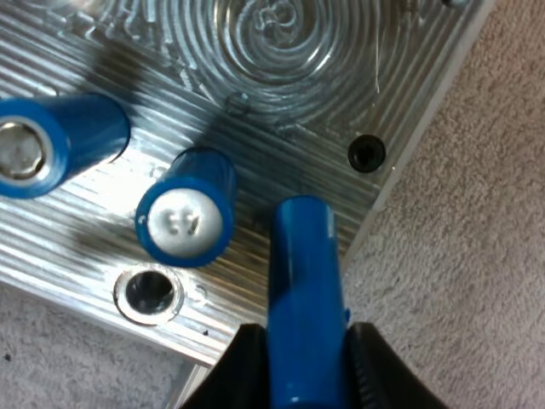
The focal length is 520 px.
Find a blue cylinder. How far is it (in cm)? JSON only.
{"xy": [307, 315], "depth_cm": 10.1}
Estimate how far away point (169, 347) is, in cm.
15.7
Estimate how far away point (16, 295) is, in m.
0.207
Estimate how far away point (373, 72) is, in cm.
14.0
